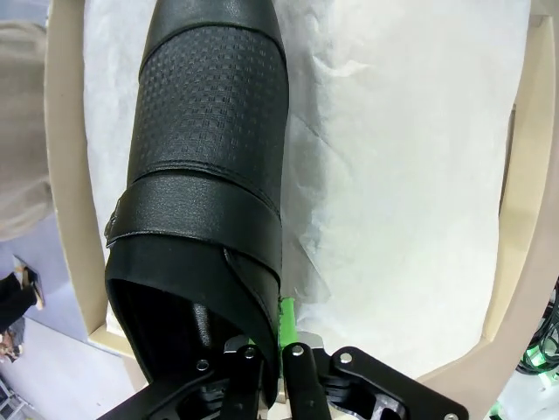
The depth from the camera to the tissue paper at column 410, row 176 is 20.9 cm.
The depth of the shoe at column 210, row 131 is 10.5 cm.
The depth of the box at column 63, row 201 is 22.2 cm.
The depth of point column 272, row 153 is 12.3 cm.
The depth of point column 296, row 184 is 21.7 cm.
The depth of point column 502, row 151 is 22.5 cm.
